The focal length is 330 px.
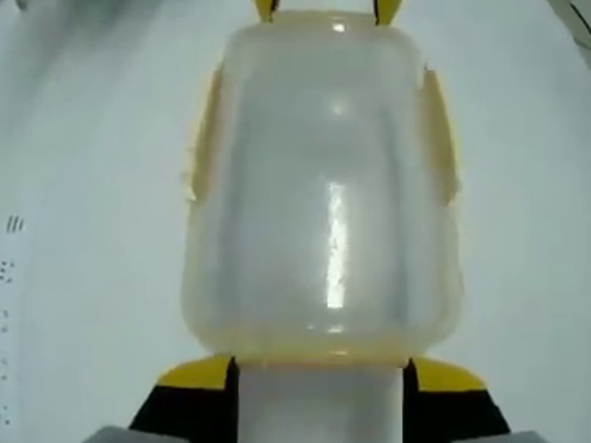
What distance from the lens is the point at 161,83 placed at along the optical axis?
0.830ft

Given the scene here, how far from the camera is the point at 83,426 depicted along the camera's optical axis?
0.164 meters

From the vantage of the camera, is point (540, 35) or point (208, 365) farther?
point (540, 35)

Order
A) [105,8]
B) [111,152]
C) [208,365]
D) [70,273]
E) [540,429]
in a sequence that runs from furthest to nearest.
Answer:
[105,8] → [111,152] → [70,273] → [540,429] → [208,365]

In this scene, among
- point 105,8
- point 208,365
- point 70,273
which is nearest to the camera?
point 208,365

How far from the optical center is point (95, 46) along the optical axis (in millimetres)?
287

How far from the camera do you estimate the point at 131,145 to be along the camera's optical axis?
233 mm

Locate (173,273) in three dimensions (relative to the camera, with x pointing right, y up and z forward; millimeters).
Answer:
(-77, -33, 198)

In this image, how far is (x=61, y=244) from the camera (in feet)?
0.689

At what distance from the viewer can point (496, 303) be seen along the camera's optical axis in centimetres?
17.6

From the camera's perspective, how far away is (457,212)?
0.648ft

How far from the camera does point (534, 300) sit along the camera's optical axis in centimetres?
17.3

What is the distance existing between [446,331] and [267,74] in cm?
19.5

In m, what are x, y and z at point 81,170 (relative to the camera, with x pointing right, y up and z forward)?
(-0.179, 0.039, 0.230)

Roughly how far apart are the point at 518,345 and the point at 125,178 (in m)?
0.298

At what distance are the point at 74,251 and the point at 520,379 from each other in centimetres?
32.3

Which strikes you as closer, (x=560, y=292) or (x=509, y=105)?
(x=560, y=292)

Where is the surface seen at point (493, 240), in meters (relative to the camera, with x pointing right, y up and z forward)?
(0.130, -0.014, 0.189)

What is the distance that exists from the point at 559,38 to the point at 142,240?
488mm

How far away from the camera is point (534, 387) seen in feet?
0.502

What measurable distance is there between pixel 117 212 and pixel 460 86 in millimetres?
287

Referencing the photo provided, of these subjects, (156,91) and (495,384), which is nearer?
(495,384)

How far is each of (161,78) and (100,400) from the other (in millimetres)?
260
